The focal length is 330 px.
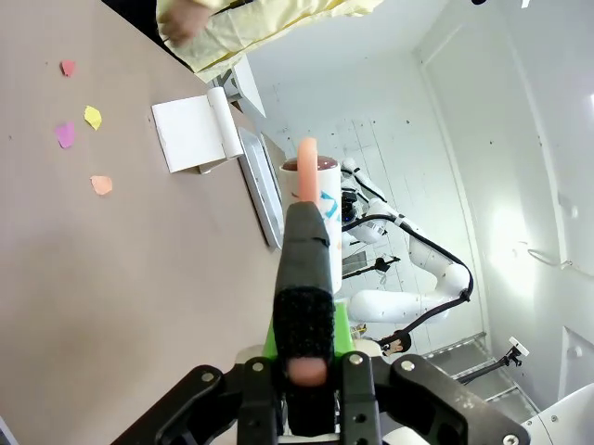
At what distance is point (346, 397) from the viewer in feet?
0.295

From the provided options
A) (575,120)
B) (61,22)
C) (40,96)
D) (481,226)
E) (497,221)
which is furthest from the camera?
(481,226)

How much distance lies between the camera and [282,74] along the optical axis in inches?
152.51

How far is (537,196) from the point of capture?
231.4 centimetres

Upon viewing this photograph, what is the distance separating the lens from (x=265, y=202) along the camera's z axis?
1.053 meters

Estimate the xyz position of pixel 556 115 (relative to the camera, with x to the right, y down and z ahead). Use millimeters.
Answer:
(1764, -868, 1752)

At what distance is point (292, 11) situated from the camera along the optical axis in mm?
672

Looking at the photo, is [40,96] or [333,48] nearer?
[40,96]

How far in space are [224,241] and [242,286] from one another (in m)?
0.089

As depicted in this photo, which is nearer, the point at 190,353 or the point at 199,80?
the point at 190,353

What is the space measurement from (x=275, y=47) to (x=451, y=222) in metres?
3.050

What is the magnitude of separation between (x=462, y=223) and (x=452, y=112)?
57.36 inches

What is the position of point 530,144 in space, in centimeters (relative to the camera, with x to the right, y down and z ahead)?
(182.8, -77.0, 219.7)

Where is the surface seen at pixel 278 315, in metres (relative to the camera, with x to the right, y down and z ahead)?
(-0.008, 0.024, 0.102)

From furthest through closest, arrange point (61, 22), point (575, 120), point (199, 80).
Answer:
point (575, 120) → point (199, 80) → point (61, 22)

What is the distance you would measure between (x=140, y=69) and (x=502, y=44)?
109.96 inches

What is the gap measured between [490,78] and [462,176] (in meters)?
1.571

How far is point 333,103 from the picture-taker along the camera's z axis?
3.997 meters

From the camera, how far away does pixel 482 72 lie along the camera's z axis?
251.9 centimetres

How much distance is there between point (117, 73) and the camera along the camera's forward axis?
1.089 feet

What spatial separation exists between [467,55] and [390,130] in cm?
150.2

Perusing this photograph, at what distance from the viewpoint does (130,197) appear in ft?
1.036
